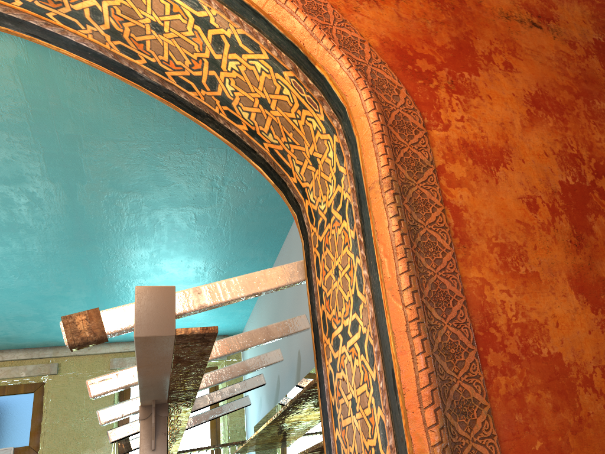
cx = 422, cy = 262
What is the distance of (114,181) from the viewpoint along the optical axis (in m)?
4.56

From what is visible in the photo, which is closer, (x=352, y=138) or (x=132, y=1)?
(x=352, y=138)

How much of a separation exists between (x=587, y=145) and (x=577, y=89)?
1.54ft

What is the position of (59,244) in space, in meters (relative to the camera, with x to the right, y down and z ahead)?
(-3.87, -0.20, 5.33)

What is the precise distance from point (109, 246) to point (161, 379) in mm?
3211

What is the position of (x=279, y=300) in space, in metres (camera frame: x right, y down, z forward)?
(-1.87, 0.49, 6.53)

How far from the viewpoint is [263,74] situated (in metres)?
2.72

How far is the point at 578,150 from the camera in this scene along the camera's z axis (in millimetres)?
3011

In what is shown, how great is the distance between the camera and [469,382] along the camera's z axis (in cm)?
200

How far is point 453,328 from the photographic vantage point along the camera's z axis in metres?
2.08

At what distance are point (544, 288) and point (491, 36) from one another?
5.52ft

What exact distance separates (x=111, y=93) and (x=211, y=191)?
4.80 ft

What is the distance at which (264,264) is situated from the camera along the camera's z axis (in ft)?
22.3

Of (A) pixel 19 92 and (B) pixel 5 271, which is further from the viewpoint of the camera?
(B) pixel 5 271

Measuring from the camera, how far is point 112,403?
8085 mm

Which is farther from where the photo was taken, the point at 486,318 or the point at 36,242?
the point at 36,242

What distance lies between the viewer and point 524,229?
253 cm

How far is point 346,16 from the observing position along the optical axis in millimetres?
2622

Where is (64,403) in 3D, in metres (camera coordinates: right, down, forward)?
(-5.54, 2.17, 7.80)

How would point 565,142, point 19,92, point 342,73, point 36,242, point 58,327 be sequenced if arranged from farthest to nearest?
1. point 58,327
2. point 36,242
3. point 19,92
4. point 565,142
5. point 342,73

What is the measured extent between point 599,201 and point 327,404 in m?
1.89

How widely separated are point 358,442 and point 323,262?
102 cm

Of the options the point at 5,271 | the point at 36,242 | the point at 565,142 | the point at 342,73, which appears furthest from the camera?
the point at 5,271
